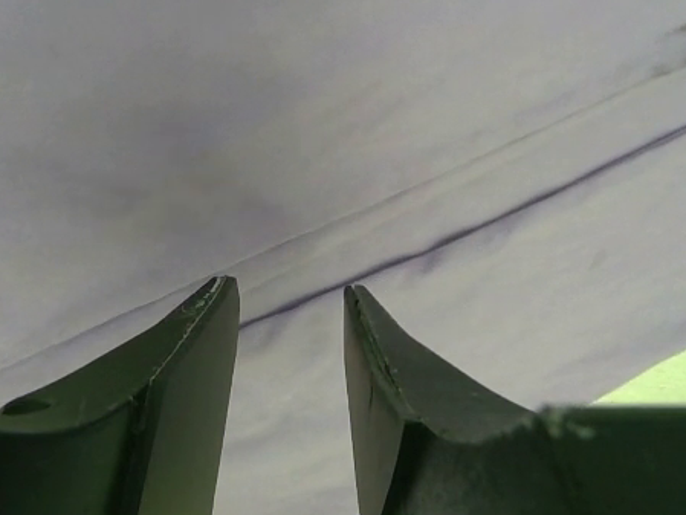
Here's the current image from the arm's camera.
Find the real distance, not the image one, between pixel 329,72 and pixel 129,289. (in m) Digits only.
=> 0.087
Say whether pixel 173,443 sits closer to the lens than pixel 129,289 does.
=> Yes
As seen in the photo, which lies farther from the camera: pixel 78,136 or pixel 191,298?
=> pixel 78,136
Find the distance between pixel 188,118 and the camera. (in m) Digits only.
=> 0.157
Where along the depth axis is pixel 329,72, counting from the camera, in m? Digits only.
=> 0.165
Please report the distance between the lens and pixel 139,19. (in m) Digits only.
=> 0.141
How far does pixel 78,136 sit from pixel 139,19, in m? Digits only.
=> 0.034
